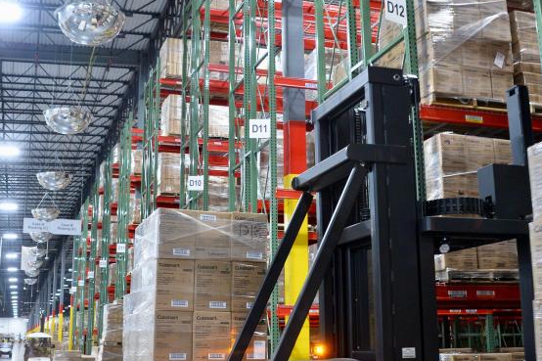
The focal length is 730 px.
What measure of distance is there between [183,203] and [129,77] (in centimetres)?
1194

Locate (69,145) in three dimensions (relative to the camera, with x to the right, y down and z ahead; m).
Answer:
(-9.01, -1.58, 32.47)

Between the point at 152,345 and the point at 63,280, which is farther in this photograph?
the point at 63,280

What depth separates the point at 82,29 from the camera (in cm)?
955

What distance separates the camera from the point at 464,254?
7.02 m

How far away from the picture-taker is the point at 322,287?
14.5 feet

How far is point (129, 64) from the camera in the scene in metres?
21.9

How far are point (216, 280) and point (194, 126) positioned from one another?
577 cm

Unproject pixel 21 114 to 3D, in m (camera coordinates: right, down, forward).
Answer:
(-9.95, -2.61, 28.73)

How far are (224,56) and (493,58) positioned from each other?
24.5 ft

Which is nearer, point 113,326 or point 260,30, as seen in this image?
point 260,30

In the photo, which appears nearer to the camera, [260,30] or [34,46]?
[260,30]

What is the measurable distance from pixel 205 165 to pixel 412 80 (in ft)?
26.3

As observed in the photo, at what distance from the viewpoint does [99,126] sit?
97.5ft

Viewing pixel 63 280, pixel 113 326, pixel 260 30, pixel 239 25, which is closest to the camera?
pixel 260 30

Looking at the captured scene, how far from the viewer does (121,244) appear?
19611mm

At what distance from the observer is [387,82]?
3964mm

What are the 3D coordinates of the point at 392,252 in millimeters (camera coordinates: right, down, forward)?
(601, 356, 3628)

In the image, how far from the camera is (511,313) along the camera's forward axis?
10.0 m

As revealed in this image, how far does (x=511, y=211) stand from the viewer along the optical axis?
4.13m

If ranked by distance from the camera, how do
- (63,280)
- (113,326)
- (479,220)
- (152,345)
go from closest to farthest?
1. (479,220)
2. (152,345)
3. (113,326)
4. (63,280)

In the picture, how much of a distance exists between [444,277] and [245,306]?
2.25 meters

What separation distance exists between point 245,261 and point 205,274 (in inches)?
19.5
